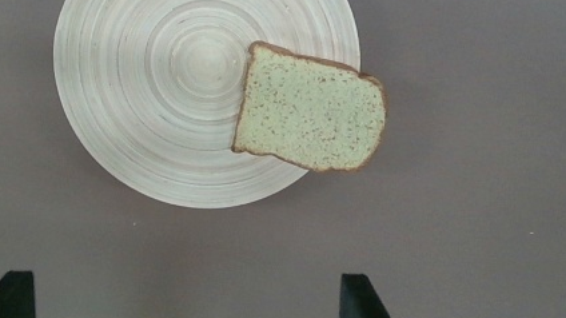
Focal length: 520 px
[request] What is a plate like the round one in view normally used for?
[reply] Serving food
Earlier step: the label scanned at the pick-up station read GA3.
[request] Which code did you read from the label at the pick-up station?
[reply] GA3
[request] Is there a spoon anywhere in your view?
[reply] No, there isn't.
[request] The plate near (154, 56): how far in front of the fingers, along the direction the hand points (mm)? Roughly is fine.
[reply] 379
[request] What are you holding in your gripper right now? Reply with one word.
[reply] Nothing
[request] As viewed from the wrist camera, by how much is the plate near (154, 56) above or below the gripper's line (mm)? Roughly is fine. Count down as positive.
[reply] -61
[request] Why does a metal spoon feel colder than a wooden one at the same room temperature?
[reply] Metal conducts heat away from your hand faster than wood does.
